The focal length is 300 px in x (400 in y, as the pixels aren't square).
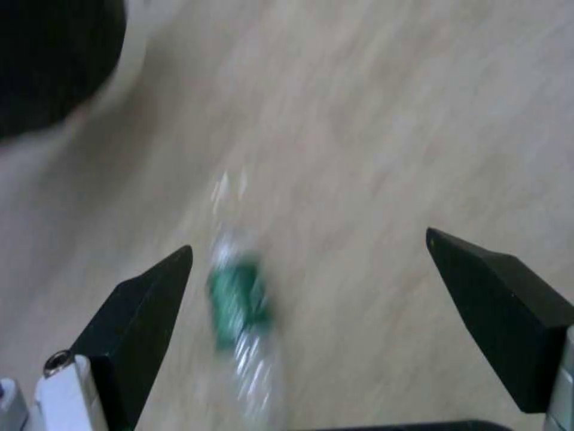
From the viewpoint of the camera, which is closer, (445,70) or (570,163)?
(570,163)

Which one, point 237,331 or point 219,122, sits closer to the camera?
point 237,331

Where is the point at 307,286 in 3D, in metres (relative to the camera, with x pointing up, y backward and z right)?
(-0.064, -0.339, 0.024)

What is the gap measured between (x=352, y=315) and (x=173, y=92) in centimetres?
44.4

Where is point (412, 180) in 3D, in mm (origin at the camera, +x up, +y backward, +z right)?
(29, -362, 155)

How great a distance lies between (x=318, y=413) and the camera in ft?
0.935

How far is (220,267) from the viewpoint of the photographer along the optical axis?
0.375 meters

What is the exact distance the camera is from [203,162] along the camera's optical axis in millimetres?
457

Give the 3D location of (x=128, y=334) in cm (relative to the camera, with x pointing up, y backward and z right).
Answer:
(-2.5, -7.8, -4.2)

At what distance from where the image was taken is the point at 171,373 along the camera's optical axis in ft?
1.095

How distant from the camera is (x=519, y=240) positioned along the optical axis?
0.304m

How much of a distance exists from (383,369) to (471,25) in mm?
407

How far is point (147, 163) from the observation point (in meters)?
0.485

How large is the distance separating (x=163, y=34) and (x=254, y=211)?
44.3 centimetres

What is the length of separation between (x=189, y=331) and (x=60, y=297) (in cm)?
21.8

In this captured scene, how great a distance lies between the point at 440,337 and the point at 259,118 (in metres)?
0.333

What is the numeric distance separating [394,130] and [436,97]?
69 millimetres

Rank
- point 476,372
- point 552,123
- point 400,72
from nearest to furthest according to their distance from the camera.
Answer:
point 476,372 → point 552,123 → point 400,72

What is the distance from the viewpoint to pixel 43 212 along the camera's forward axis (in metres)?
0.502

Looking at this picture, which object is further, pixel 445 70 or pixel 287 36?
pixel 287 36

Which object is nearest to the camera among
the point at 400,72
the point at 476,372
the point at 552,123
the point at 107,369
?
the point at 107,369

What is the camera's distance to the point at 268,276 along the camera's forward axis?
35.5cm

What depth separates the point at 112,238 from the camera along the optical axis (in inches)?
17.22
